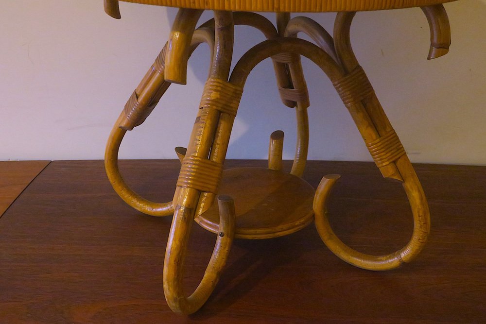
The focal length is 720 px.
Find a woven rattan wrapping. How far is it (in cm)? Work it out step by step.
Position in the image: (200, 174)
Endpoints: (181, 170), (220, 178)
Size in pixels = √((220 - 181)² + (178 - 170)²) = 40 px
True size ≈ 5.6 cm
Distance from the camera = focal length × true size / size in pixels = 720 × 5.6 / 40 = 100.8 cm
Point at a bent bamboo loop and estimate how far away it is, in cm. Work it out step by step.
Position in the image: (192, 196)
Endpoints: (185, 312), (226, 13)
Size in pixels = √((226 - 185)² + (312 - 13)²) = 302 px
True size ≈ 42.3 cm
Distance from the camera = focal length × true size / size in pixels = 720 × 42.3 / 302 = 100.8 cm
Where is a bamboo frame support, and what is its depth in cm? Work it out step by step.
Position in the image: (223, 119)
Endpoints: (112, 182), (449, 41)
Size in pixels = √((449 - 112)² + (182 - 41)²) = 365 px
True size ≈ 54.3 cm
Distance from the camera = focal length × true size / size in pixels = 720 × 54.3 / 365 = 107.1 cm
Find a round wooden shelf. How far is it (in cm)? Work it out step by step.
Position in the image: (263, 203)
Endpoints: (195, 218), (312, 201)
Size in pixels = √((312 - 195)² + (218 - 201)²) = 118 px
True size ≈ 20.0 cm
Distance from the camera = focal length × true size / size in pixels = 720 × 20.0 / 118 = 122.0 cm
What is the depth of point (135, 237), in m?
1.268
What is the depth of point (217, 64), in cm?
102.8
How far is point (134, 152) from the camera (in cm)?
159.6
